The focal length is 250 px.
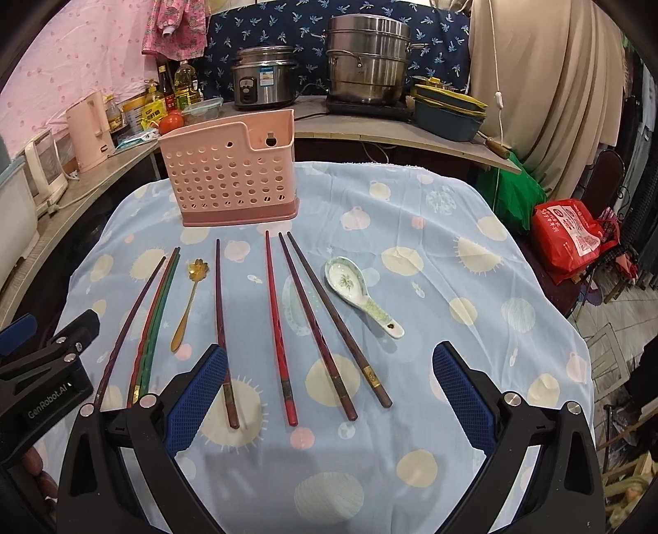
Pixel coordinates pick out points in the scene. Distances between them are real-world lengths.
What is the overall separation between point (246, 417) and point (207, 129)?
306 mm

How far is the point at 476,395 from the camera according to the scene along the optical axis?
0.071 meters

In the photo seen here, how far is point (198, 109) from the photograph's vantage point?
0.635 metres

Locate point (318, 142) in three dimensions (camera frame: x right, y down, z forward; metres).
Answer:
(-0.032, -0.351, 0.605)

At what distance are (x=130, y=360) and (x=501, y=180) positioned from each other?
100.1 cm

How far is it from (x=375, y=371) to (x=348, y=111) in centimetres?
76.0

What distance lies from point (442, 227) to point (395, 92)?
24.90 inches

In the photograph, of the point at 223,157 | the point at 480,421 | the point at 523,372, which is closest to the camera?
the point at 480,421

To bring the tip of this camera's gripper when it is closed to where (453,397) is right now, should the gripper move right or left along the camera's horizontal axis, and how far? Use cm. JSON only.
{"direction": "right", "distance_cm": 5.0}

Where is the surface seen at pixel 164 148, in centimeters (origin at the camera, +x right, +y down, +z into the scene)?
(-22.1, -17.1, 25.4)

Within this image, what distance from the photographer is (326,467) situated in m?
0.151

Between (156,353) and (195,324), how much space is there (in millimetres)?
54

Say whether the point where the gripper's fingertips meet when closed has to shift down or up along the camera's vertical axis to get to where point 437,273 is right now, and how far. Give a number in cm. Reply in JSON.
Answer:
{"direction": "up", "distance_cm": 4.0}

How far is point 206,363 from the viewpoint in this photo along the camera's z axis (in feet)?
0.304

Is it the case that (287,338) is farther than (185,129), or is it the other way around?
(185,129)

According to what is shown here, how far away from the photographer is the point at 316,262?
0.290m

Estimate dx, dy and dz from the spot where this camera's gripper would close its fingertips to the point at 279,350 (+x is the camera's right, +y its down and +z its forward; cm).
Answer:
(-4.6, 2.8, 8.5)

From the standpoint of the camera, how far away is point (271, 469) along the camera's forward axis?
14.8cm

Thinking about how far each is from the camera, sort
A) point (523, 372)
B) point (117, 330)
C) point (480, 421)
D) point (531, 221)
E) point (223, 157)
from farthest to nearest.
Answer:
point (531, 221), point (223, 157), point (117, 330), point (523, 372), point (480, 421)

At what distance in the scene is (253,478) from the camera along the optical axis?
0.141 m

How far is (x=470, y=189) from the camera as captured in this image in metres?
0.381

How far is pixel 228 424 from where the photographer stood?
16.9cm

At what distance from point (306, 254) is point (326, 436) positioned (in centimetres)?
19.9

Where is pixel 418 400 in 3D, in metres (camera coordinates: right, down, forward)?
(0.072, 0.103, 0.185)

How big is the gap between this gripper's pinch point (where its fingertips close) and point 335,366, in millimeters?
87

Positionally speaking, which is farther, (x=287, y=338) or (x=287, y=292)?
(x=287, y=292)
